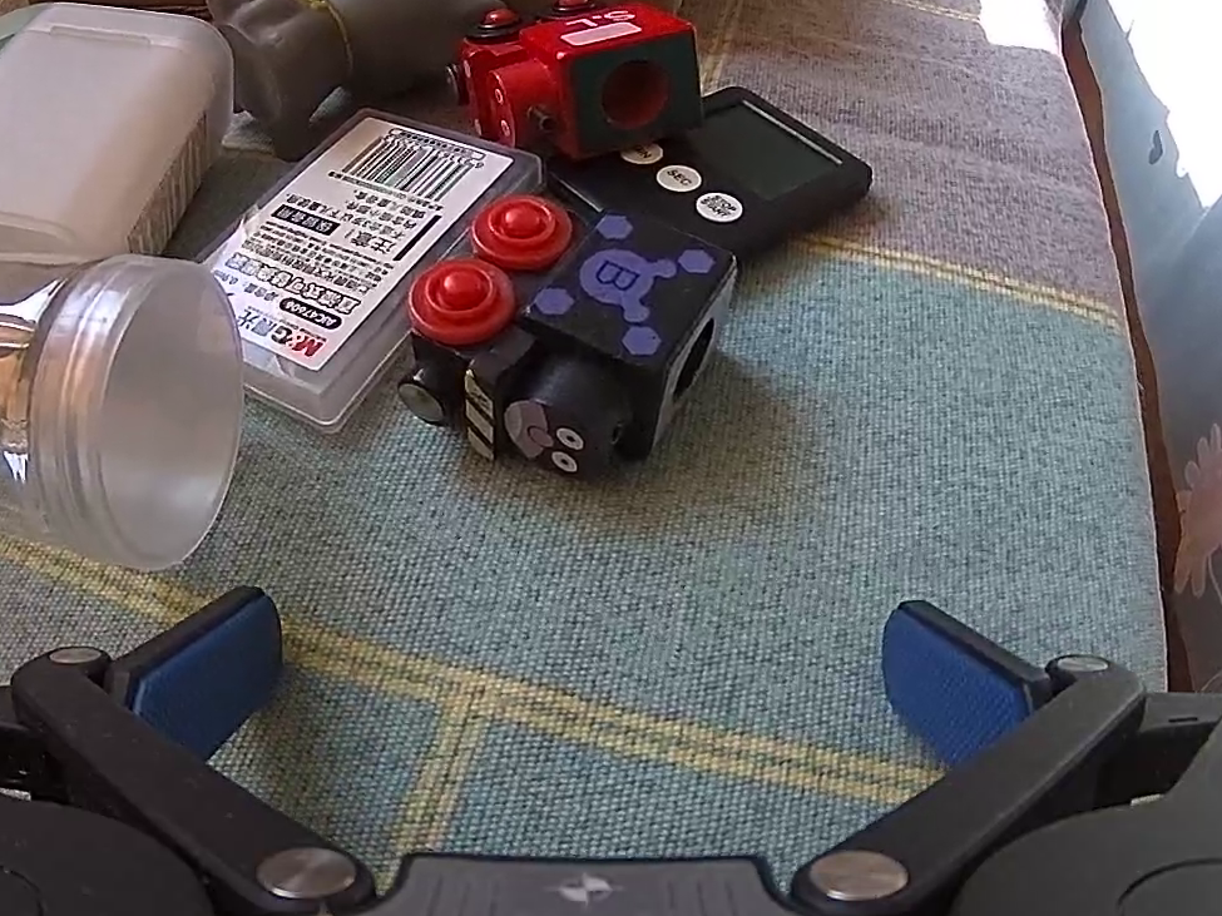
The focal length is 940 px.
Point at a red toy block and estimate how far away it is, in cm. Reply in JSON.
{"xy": [585, 80], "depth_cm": 21.0}
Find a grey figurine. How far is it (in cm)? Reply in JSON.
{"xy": [341, 30], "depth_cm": 22.6}
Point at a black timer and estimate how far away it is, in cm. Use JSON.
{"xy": [742, 174], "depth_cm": 22.2}
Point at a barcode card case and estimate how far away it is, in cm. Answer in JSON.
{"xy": [379, 256], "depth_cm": 19.9}
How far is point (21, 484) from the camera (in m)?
0.128
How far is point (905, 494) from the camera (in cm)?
17.5
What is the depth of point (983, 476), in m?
0.178
